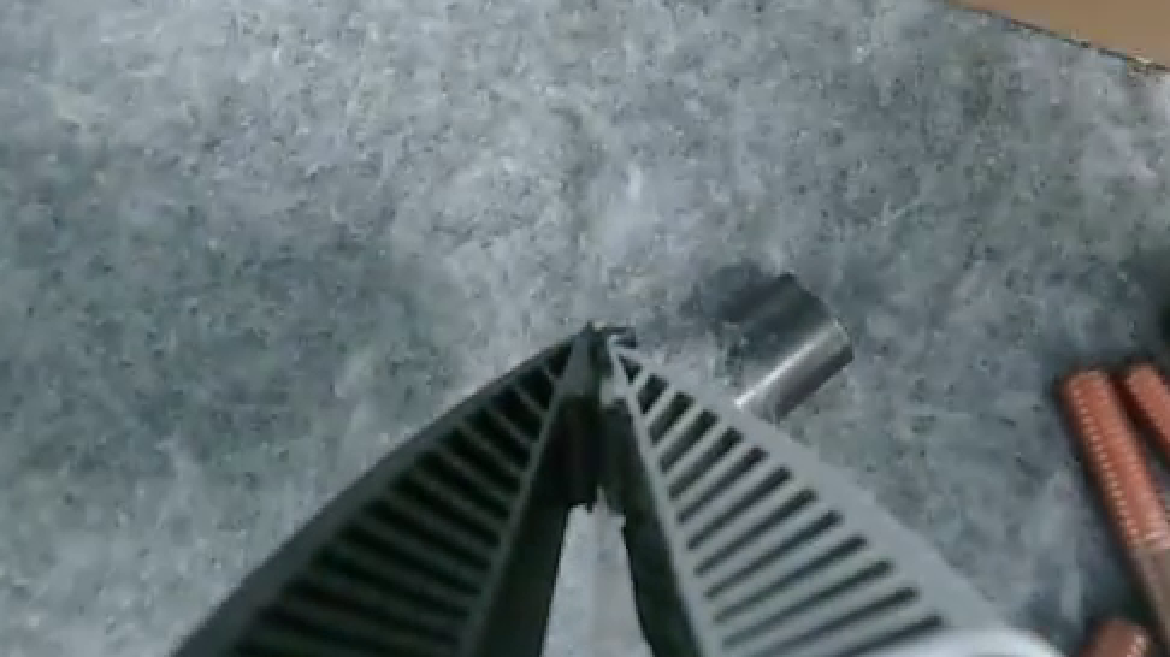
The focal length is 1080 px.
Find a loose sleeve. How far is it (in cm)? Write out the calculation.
Location: (786, 342)
Edge pixels: (736, 380), (827, 306)
Apparent span = √((827 - 736)² + (380 - 306)²) = 117 px
Actual span ≈ 1.7 cm
Depth = focal length · actual span / apparent span = 1080 · 1.7 / 117 = 15.7 cm
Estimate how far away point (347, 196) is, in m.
0.173
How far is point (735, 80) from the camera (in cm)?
18.1
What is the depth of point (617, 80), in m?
0.180
